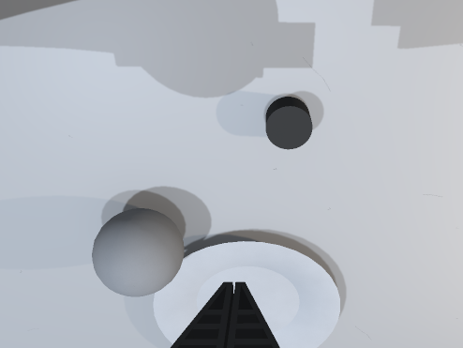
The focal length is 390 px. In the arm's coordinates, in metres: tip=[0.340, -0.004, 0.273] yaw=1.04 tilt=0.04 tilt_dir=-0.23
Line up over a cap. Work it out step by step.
Cap: pixel (288, 123)
Going straight down, the gripper lands at: (250, 99)
Offset right in the picture ≈ 0.025 m
Offset up in the picture ≈ -0.010 m
Picture right, in the arm's axes = (cos(yaw), sin(yaw)) = (cos(1.04), sin(1.04)) = (0.506, 0.862)
Picture up, in the arm's axes = (-sin(yaw), cos(yaw)) = (-0.862, 0.506)
Move = offset right * picture right + offset up * picture up = 0.025 * (0.506, 0.862) + (-0.010) * (-0.862, 0.506) = (0.021, 0.016) m
Goal = tip + move = (0.340, -0.004) + (0.021, 0.016) = (0.361, 0.012) m
Length of the move = sqrt(0.021^2 + 0.016^2) = 0.026 m
Lined up before the move (within 0.02 m)? 0.026 >= 0.02, so no
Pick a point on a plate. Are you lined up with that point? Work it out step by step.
Plate: pixel (271, 280)
Going straight down, the gripper lands at: (250, 99)
Offset right in the picture ≈ 0.016 m
Offset up in the picture ≈ -0.174 m
Picture right, in the arm's axes = (cos(yaw), sin(yaw)) = (cos(1.04), sin(1.04)) = (0.506, 0.862)
Picture up, in the arm's axes = (-sin(yaw), cos(yaw)) = (-0.862, 0.506)
Move = offset right * picture right + offset up * picture up = 0.016 * (0.506, 0.862) + (-0.174) * (-0.862, 0.506) = (0.158, -0.074) m
Goal = tip + move = (0.340, -0.004) + (0.158, -0.074) = (0.498, -0.078) m
Length of the move = sqrt(0.158^2 + (-0.074)^2) = 0.174 m
Lined up (within 0.02 m)? 0.174 >= 0.02, so no
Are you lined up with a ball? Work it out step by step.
Ball: pixel (138, 252)
Going straight down, the gripper lands at: (250, 99)
Offset right in the picture ≈ -0.078 m
Offset up in the picture ≈ -0.090 m
Picture right, in the arm's axes = (cos(yaw), sin(yaw)) = (cos(1.04), sin(1.04)) = (0.506, 0.862)
Picture up, in the arm's axes = (-sin(yaw), cos(yaw)) = (-0.862, 0.506)
Move = offset right * picture right + offset up * picture up = -0.078 * (0.506, 0.862) + (-0.090) * (-0.862, 0.506) = (0.038, -0.113) m
Goal = tip + move = (0.340, -0.004) + (0.038, -0.113) = (0.378, -0.117) m
Length of the move = sqrt(0.038^2 + (-0.113)^2) = 0.119 m
Lined up (within 0.02 m)? 0.119 >= 0.02, so no
